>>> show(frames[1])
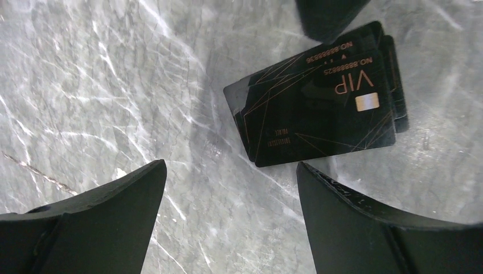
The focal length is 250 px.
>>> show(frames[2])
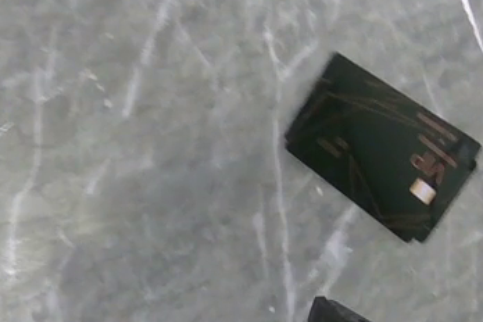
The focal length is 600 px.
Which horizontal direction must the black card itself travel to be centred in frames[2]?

Left.

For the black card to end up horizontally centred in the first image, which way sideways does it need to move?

Left.

